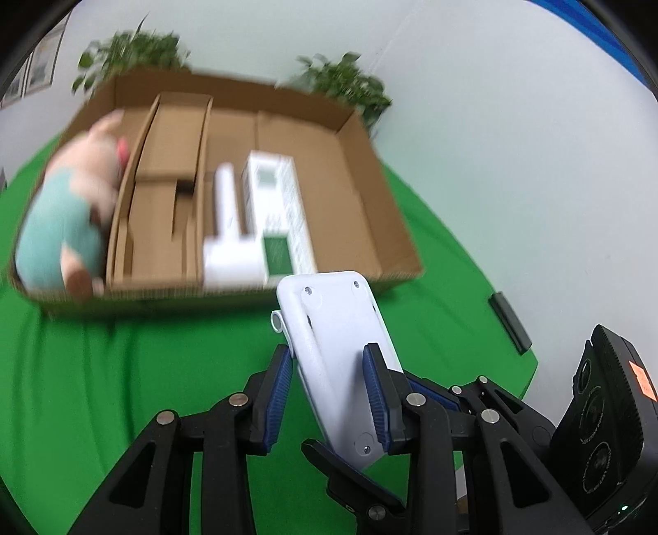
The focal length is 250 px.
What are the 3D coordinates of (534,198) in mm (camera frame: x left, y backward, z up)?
(-617, -538, 249)

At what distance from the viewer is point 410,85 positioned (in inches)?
33.46

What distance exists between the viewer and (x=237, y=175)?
0.34 meters

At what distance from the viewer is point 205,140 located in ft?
0.85

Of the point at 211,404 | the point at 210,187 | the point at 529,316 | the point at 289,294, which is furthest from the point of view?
the point at 529,316

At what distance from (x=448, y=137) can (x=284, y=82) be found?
87.4 centimetres

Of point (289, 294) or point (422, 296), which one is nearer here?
point (289, 294)

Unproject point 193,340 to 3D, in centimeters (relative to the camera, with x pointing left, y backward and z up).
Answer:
(13.3, -22.3, -5.8)

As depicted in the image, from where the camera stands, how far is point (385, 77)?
3.152 feet

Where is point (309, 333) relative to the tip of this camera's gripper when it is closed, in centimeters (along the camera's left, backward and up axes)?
(0.9, 0.1, 0.8)

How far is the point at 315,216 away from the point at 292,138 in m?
0.18

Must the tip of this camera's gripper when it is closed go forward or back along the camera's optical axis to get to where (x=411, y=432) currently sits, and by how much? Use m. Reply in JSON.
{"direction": "back", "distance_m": 0.063}

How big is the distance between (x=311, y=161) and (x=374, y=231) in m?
0.17

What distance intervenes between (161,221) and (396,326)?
0.34 m

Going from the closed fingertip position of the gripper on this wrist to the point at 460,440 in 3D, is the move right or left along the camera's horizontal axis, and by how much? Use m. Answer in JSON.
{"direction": "right", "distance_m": 0.044}

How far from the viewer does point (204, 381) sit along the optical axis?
0.21 meters

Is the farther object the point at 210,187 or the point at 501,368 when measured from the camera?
the point at 501,368

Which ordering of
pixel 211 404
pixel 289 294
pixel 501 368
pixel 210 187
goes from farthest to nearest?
pixel 501 368 → pixel 210 187 → pixel 211 404 → pixel 289 294

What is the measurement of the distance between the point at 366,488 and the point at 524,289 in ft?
2.55

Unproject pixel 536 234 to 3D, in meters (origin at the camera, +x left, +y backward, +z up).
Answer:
(-0.617, -0.547, 0.140)

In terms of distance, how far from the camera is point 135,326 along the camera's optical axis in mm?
198

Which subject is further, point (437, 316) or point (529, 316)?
point (529, 316)

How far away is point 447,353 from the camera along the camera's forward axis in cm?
37.5

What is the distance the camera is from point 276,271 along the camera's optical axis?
0.896 ft

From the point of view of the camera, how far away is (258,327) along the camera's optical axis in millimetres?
263

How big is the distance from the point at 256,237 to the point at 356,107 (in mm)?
1056

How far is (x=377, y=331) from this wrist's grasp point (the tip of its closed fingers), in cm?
3.7
